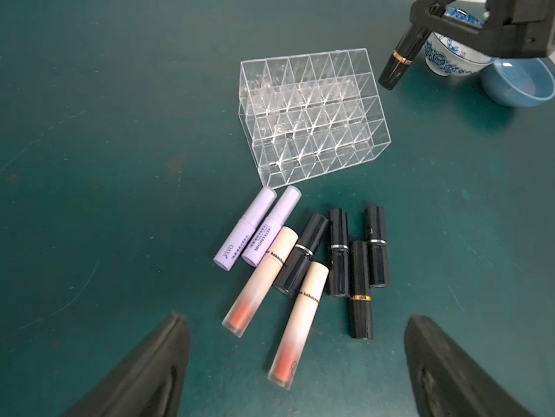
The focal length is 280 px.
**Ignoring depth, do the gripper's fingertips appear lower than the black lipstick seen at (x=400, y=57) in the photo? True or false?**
True.

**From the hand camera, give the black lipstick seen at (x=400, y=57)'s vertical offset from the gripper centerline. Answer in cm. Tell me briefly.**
That's 6 centimetres up, gripper frame.

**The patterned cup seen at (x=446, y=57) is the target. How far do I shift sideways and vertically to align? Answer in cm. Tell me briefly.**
Approximately 21 centimetres to the right and 5 centimetres up.

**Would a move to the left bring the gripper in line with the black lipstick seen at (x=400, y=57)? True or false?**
False

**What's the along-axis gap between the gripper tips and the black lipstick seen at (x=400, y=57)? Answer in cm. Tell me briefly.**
Estimated 20 centimetres.

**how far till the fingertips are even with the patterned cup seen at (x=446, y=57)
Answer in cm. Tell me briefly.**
The patterned cup seen at (x=446, y=57) is 36 centimetres ahead.

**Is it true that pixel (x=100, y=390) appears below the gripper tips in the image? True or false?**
True.

